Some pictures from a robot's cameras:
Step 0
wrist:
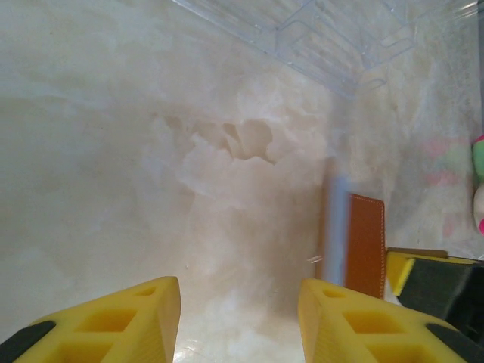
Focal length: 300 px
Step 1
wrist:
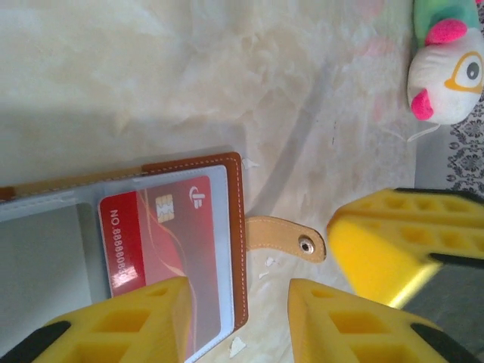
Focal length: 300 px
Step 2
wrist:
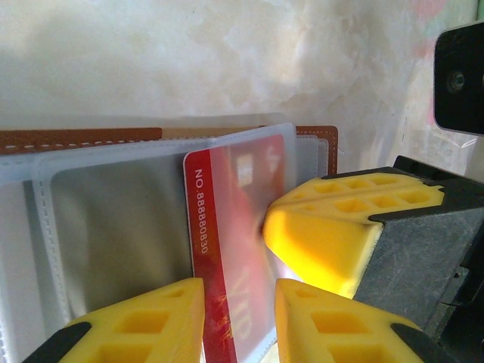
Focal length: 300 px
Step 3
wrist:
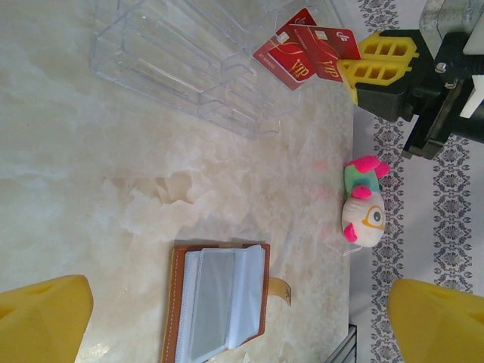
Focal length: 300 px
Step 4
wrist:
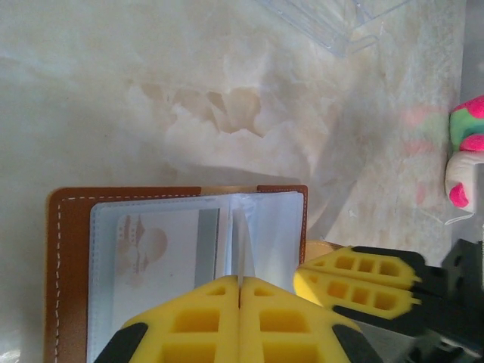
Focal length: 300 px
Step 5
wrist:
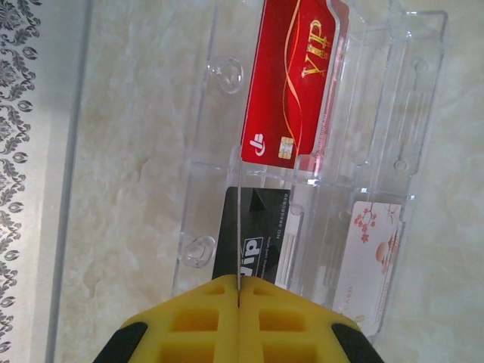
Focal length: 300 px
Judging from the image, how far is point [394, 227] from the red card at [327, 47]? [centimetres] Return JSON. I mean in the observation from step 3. {"estimate_cm": 61.7}
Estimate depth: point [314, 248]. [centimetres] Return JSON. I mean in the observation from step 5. {"estimate_cm": 21.6}
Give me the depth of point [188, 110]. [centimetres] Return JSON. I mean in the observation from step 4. {"estimate_cm": 14.5}
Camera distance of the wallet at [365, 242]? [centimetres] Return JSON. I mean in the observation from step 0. {"estimate_cm": 24.6}
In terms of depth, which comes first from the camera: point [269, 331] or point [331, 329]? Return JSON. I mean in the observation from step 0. {"estimate": "point [331, 329]"}
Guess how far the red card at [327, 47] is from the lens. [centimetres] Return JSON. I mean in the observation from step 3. {"estimate_cm": 24.4}
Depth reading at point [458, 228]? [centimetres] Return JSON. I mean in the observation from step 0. {"estimate_cm": 43.7}
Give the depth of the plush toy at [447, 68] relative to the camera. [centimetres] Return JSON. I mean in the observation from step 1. {"estimate_cm": 35.5}
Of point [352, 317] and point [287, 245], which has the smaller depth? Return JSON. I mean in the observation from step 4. {"estimate": "point [352, 317]"}
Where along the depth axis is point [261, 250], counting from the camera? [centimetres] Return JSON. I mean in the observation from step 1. {"estimate_cm": 19.5}
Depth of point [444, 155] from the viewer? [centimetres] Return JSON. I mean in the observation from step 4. {"estimate_cm": 50.2}
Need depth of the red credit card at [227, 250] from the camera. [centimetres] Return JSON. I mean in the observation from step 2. {"estimate_cm": 10.5}
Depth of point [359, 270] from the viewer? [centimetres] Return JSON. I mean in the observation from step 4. {"estimate_cm": 17.0}
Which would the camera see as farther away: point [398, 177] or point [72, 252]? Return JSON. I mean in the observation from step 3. {"estimate": "point [398, 177]"}
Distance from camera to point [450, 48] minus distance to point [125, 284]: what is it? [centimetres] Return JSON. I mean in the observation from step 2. {"estimate_cm": 4.2}
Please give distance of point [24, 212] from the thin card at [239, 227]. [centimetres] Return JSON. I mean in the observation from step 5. {"estimate_cm": 33.5}
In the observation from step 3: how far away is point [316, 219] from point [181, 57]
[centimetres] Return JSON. {"estimate_cm": 36.6}
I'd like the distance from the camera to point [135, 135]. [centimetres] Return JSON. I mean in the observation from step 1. {"estimate_cm": 12.2}
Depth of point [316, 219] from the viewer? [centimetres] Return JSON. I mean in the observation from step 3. {"estimate_cm": 51.7}
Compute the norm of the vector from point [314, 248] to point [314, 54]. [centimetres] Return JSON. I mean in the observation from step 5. {"estimate_cm": 13.2}
